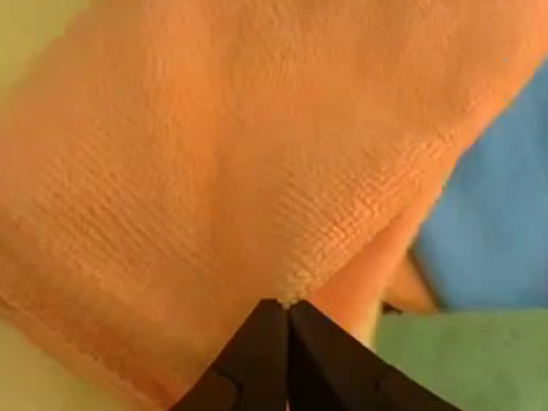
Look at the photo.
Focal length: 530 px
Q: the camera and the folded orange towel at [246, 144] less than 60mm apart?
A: no
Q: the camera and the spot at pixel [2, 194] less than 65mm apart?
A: no
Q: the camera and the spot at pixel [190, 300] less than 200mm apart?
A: yes
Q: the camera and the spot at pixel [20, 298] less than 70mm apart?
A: no
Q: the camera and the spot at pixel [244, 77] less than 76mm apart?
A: no
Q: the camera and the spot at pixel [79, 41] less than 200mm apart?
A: yes
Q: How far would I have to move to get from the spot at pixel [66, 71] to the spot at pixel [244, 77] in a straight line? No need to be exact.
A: 40mm
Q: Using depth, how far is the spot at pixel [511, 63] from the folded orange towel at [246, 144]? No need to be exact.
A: 70mm
